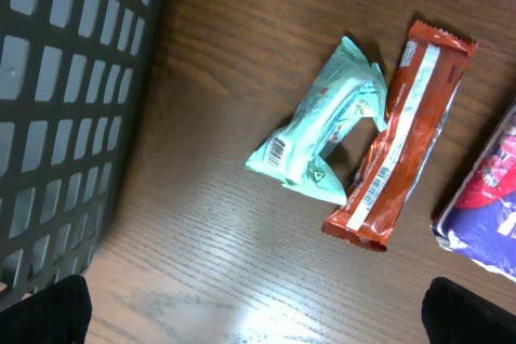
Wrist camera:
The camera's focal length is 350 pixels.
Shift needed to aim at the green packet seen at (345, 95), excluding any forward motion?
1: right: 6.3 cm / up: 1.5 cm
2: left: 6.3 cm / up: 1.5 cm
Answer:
1
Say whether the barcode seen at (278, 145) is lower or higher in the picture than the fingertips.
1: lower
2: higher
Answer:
2
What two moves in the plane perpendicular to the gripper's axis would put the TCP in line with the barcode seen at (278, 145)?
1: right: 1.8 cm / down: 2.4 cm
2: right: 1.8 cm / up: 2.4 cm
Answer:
1
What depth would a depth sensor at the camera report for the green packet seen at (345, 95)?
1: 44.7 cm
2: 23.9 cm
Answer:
2
